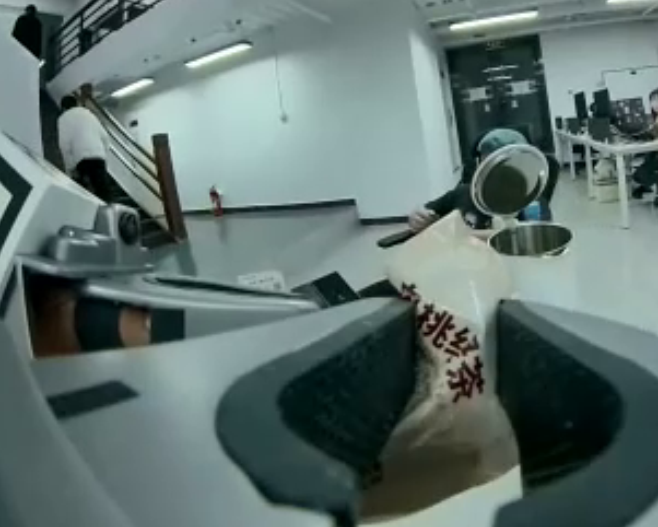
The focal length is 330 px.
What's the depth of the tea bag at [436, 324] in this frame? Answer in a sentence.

The tea bag at [436, 324] sits 0.10 meters from the camera.

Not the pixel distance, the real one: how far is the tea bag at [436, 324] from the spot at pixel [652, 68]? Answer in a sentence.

Between the tea bag at [436, 324] and the spot at pixel [652, 68], the distance is 5.40 meters.

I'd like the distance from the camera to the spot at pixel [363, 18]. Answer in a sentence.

From the viewpoint of this photo, the spot at pixel [363, 18] is 3.28 meters away.

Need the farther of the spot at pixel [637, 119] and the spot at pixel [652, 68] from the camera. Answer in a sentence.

Between the spot at pixel [652, 68] and the spot at pixel [637, 119], the one that lies farther from the camera is the spot at pixel [652, 68].

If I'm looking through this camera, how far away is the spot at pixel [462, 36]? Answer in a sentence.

Relative to the camera, the spot at pixel [462, 36] sits at a depth of 3.71 meters.

